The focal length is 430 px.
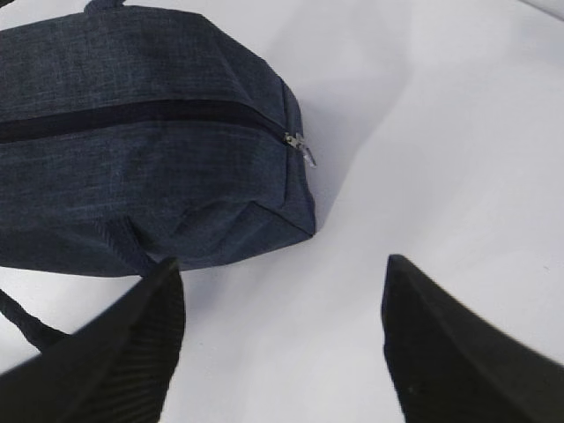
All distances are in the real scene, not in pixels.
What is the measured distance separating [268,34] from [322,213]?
0.600ft

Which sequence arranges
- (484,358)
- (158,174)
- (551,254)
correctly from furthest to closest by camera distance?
1. (551,254)
2. (158,174)
3. (484,358)

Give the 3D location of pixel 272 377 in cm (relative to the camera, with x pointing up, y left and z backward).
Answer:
(-14.9, 0.9, -35.7)

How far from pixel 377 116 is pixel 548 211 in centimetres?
14.7

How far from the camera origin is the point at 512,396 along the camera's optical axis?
6.1 cm

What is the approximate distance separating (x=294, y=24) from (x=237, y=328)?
0.283m

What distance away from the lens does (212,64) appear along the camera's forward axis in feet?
0.779

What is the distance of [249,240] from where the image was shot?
0.304 meters

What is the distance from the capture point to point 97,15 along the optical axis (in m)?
0.227

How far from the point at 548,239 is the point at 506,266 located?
0.115ft

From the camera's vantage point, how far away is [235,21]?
16.89 inches

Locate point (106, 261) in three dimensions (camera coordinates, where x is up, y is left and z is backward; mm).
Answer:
(-41, 112, -273)

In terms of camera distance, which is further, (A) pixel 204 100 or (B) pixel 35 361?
(A) pixel 204 100

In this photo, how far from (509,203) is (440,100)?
0.321 feet

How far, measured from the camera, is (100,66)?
8.73 inches

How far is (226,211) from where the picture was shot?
0.251 metres

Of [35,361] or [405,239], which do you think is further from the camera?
[405,239]

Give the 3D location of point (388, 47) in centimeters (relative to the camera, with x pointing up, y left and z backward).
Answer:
(12.9, -9.1, -37.8)

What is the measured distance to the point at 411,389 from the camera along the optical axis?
100 mm

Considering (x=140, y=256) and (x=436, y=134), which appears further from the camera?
(x=436, y=134)

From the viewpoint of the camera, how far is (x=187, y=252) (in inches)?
11.00

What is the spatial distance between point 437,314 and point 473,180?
10.90 inches

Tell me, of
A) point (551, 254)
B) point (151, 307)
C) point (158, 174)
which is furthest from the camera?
point (551, 254)
